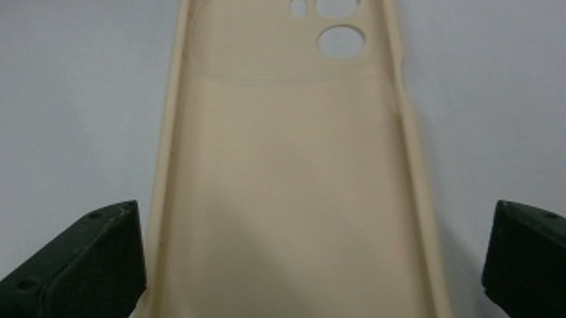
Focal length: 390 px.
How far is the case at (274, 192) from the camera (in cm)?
11.8
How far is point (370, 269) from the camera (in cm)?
10.9
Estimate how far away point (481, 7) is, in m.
0.15
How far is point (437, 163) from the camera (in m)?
0.12
